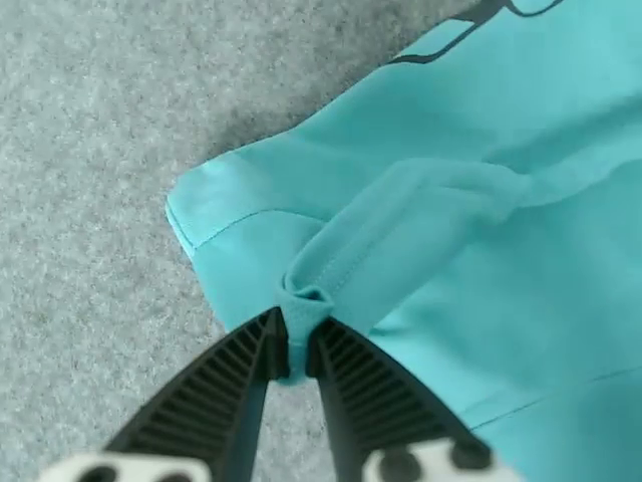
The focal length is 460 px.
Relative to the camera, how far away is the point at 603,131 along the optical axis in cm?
18.1

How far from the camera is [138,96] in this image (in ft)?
0.73

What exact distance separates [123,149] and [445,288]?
0.17m

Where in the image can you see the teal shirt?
[451,230]

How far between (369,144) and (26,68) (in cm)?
17.5

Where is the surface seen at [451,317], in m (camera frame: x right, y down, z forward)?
(0.059, 0.035, 0.195)

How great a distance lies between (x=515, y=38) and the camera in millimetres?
181

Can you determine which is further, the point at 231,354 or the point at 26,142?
the point at 26,142

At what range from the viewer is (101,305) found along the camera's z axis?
0.25 m

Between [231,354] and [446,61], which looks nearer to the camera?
[231,354]

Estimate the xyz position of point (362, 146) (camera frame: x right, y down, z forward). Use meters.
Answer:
(0.021, -0.038, 0.193)

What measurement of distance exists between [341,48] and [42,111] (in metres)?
0.15

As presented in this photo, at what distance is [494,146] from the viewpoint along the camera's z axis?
0.19m

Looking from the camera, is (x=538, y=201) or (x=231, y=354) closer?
(x=231, y=354)

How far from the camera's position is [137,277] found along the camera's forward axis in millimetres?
245

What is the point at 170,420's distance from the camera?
8.8 cm

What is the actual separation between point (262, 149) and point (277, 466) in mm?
173

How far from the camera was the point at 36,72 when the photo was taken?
0.23 meters
